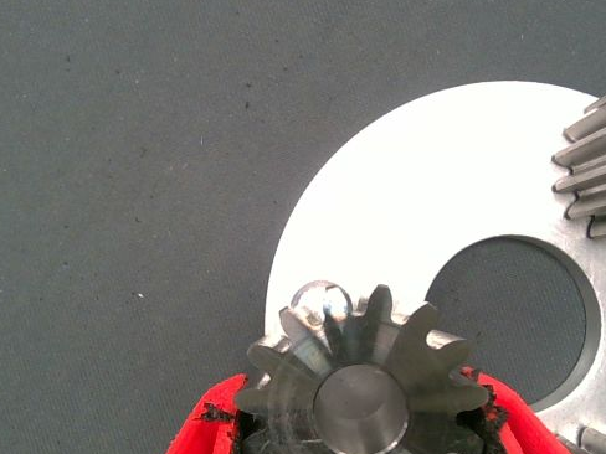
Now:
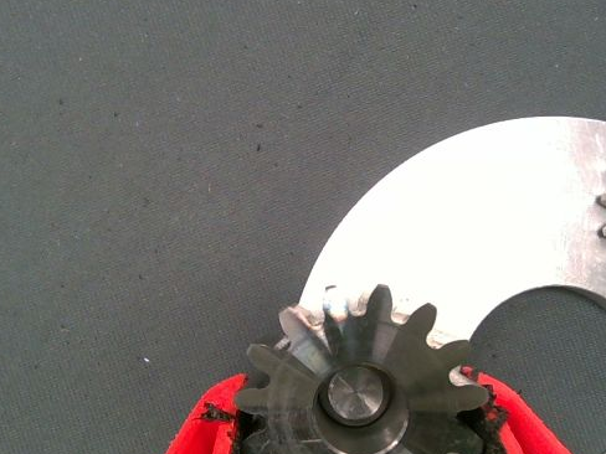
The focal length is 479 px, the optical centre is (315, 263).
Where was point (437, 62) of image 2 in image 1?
[412, 31]
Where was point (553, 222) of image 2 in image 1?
[511, 177]
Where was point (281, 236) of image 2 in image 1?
[265, 185]
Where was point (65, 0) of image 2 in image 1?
out of view
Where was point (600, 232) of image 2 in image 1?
[553, 187]
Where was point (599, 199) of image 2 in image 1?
[553, 157]
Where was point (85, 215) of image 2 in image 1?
[88, 162]
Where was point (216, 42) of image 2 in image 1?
[211, 8]
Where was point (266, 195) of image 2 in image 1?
[253, 148]
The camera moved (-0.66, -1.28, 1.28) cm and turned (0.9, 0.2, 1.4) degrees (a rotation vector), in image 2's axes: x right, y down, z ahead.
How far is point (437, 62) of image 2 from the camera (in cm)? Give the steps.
In image 1: (412, 31)
Lens distortion: small
Corrected for the turn = (412, 31) rotated by (-0.9, -0.2, -1.4) degrees = (404, 38)
Shift in x = 404 - 437 = -33 px
Pixels from centre = 404 - 315 = 89 px
Depth = (focal length * move right - pixels from centre * move ahead) / shift = (479 * (-0.66) - 89 * 1.28) / (-33) = (-316.14 - 113.92) / (-33) = -430.06 / (-33) = 13.0 cm
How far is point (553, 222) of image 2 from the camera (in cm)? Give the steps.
In image 1: (511, 177)
Lens distortion: small
Corrected for the turn = (511, 177) rotated by (-0.9, -0.2, -1.4) degrees = (506, 180)
Shift in x = 506 - 553 = -47 px
Pixels from centre = 506 - 315 = 191 px
Depth = (focal length * move right - pixels from centre * move ahead) / shift = (479 * (-0.66) - 191 * 1.28) / (-47) = (-316.14 - 244.48) / (-47) = -560.62 / (-47) = 11.9 cm
